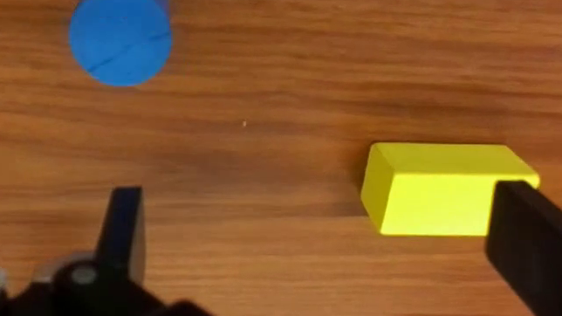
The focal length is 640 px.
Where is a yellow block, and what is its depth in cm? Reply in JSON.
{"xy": [430, 182], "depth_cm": 25.6}
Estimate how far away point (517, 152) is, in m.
0.286
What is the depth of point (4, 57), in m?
0.251
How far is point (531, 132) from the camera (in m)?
0.281
